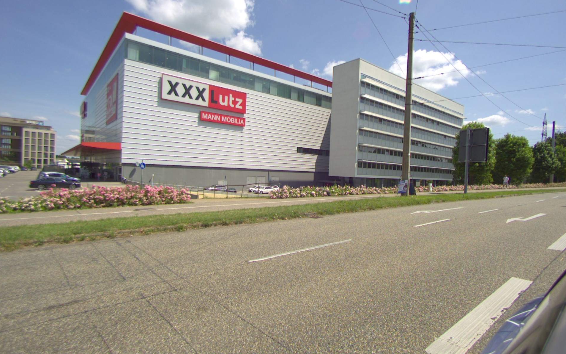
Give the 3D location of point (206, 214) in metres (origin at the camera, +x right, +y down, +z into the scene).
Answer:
(-2.45, 1.14, 9.36)

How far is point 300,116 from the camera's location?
248 feet

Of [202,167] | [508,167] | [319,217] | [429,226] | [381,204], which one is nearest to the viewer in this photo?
[429,226]

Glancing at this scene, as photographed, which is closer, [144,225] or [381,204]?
[144,225]

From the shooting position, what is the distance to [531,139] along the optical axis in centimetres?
4338

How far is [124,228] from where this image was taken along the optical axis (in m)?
7.21

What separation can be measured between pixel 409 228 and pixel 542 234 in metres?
3.19

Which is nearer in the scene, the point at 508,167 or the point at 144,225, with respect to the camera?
the point at 144,225

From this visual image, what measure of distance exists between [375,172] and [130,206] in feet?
206

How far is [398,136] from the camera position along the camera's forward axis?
73884 mm

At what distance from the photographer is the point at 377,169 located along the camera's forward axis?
68.6m

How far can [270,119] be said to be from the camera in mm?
69406

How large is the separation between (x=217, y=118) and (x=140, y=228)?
55.3m

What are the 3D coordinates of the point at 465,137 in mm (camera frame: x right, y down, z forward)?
(16026, -3327, 26175)

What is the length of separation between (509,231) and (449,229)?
1.51 meters

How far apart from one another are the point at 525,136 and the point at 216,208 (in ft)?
163

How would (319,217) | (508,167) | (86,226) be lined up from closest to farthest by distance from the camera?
(86,226)
(319,217)
(508,167)

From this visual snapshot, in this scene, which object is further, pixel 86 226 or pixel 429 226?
pixel 429 226

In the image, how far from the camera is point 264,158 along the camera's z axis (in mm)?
68701

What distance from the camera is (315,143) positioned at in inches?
3116

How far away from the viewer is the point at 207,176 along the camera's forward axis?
60.0 metres

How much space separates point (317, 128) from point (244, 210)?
71150mm

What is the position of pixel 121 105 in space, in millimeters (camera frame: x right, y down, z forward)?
(-27498, -11699, 49674)
